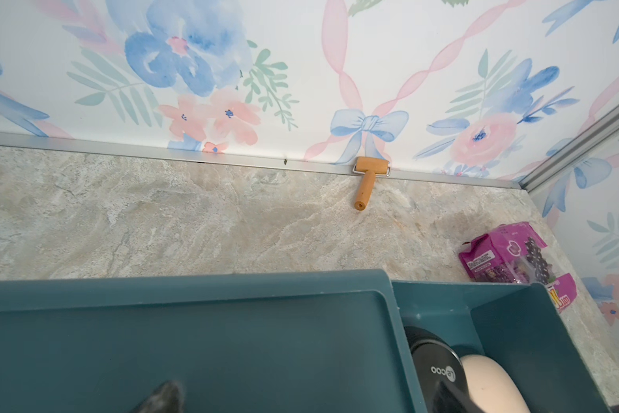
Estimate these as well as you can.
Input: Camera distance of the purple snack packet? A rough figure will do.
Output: about 42cm
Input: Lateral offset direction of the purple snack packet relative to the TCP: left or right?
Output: right
